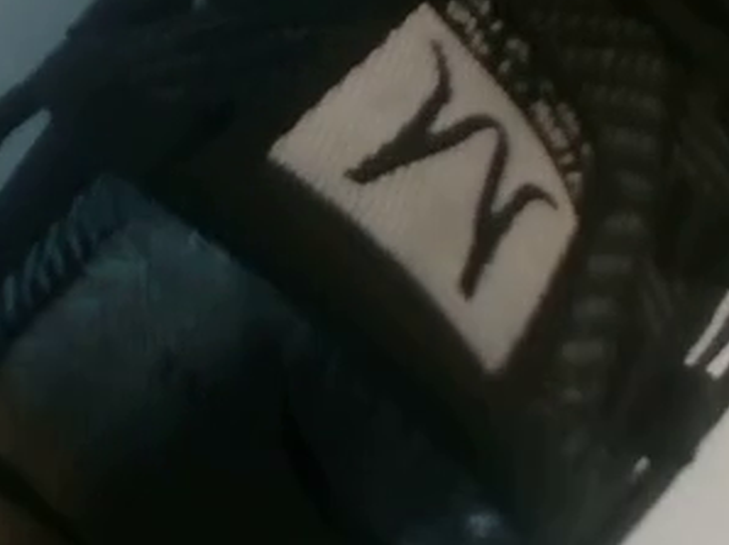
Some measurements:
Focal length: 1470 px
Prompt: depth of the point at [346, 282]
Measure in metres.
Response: 0.12m.

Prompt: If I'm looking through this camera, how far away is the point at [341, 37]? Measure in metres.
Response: 0.13m.

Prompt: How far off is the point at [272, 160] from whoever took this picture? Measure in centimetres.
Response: 12cm.

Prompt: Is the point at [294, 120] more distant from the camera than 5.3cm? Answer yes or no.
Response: Yes.

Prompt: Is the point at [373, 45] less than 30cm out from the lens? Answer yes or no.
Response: Yes.

